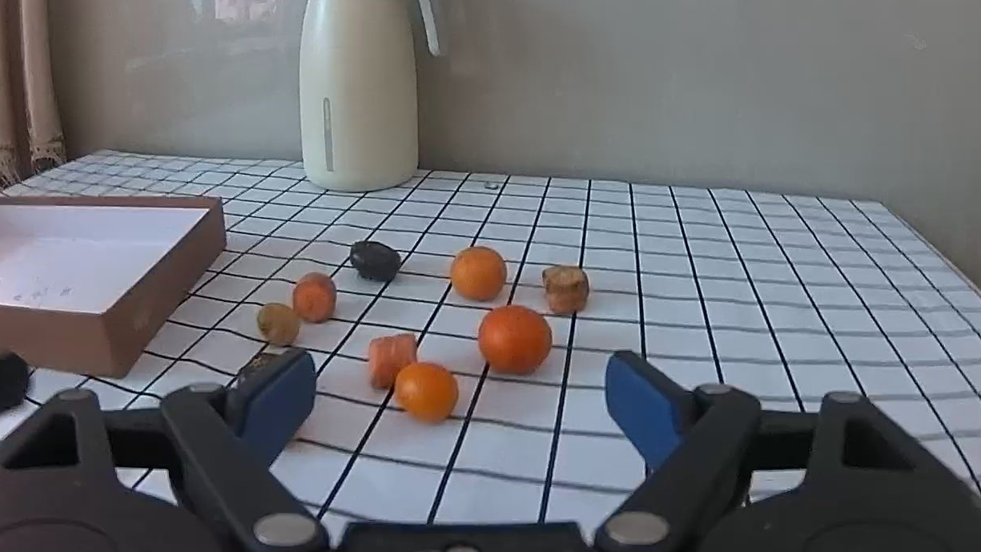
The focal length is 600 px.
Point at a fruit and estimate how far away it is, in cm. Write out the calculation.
Position in the image: (515, 339)
Edges: (477, 339), (552, 339)
Size in the image = 552 - 477 = 75 px
Actual size ≈ 4.2 cm
Depth = focal length * actual size / size in the image = 600 * 4.2 / 75 = 33.6 cm
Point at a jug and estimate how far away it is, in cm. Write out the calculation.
Position in the image: (359, 74)
Edges: (299, 64), (416, 64)
Size in the image = 416 - 299 = 117 px
Actual size ≈ 12.7 cm
Depth = focal length * actual size / size in the image = 600 * 12.7 / 117 = 65.1 cm
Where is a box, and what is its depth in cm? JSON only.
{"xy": [54, 267], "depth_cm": 44.4}
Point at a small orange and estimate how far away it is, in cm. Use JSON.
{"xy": [427, 392], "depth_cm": 29.2}
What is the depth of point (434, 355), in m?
0.359
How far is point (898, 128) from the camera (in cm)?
58.6
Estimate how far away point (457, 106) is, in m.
0.709
